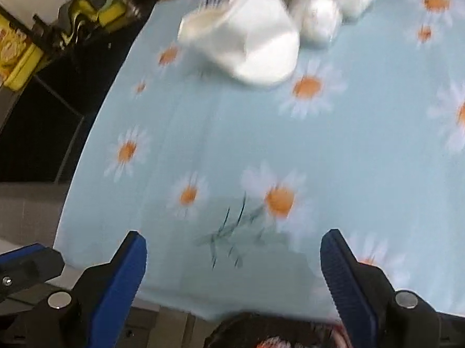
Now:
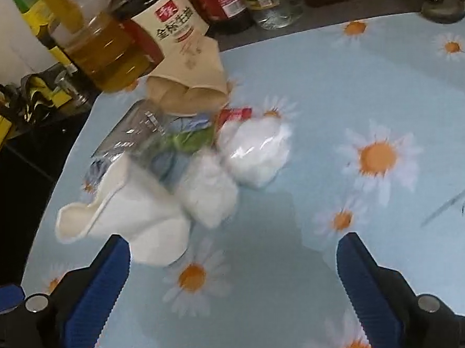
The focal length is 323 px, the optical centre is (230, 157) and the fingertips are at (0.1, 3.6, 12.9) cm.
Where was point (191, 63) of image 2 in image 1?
out of view
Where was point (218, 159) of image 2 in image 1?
out of view
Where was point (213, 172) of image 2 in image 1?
out of view
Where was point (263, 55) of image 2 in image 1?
out of view
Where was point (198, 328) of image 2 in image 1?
[325, 125]
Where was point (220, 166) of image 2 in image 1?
out of view
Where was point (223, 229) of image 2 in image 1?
[330, 46]
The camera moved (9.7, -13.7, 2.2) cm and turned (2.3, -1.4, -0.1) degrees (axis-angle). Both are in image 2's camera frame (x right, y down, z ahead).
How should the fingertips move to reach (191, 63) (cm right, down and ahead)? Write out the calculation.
Match in image 1: out of view, so can't triangulate
Depth by eye ~ 30.5 cm
Right of the camera ~ -3.8 cm
Down from the camera ~ -9.2 cm
From the fingertips = (right, down, depth) - fingertips = (-3.8, -9.2, 30.5) - (0.1, 3.6, 12.9) = (-3.9, -12.8, 17.6) cm
Would the fingertips close on that exact spot? no
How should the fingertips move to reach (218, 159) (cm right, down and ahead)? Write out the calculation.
Match in image 1: out of view, so can't triangulate
Depth by eye ~ 22.0 cm
Right of the camera = (x - centre x) * depth / focal length = (218 - 230) * 22.0 / 323 = -0.8 cm
Down from the camera = (y - centre y) * depth / focal length = (159 - 157) * 22.0 / 323 = 0.1 cm
From the fingertips = (right, down, depth) - fingertips = (-0.8, 0.1, 22.0) - (0.1, 3.6, 12.9) = (-0.9, -3.5, 9.1) cm
Would the fingertips close on that exact spot? no
